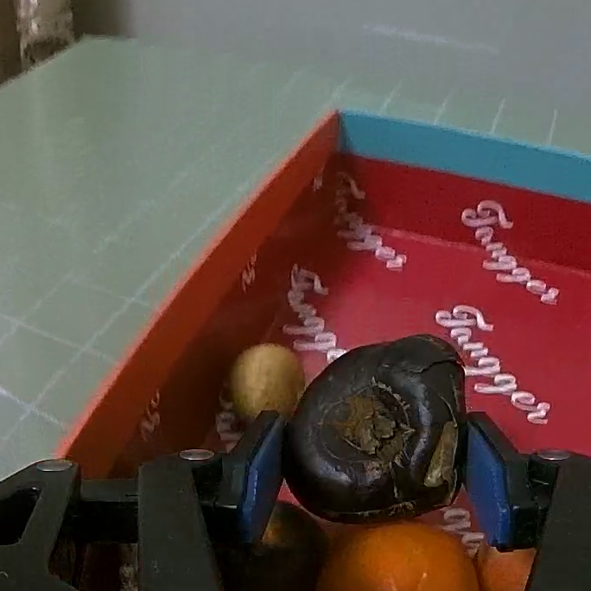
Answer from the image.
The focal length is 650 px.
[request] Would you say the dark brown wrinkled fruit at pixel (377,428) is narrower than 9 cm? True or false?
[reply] True
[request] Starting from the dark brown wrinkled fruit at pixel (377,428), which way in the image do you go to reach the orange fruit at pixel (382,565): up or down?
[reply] down
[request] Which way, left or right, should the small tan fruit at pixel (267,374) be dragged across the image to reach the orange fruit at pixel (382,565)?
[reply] right
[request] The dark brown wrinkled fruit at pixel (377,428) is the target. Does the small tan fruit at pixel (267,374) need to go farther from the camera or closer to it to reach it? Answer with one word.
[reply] closer
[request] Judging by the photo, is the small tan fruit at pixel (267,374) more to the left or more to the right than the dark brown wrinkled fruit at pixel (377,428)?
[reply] left
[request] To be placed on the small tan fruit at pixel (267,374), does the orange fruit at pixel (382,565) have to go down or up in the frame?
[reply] up
